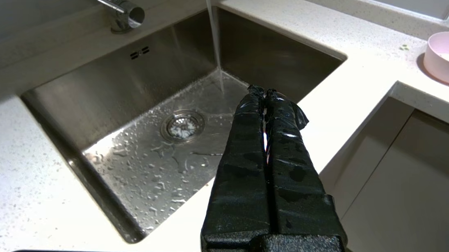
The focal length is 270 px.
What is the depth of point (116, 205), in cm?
54.4
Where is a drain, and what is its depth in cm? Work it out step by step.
Pixel: (183, 125)
Edge pixels: (164, 138), (199, 114)
Span in pixels = sqrt((199 - 164)^2 + (138 - 114)^2) = 42 px
Real span: about 11.3 cm
Depth = focal length * real span / span in pixels = 270 * 11.3 / 42 = 72.6 cm
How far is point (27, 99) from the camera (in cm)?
50.4
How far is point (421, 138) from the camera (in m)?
0.518
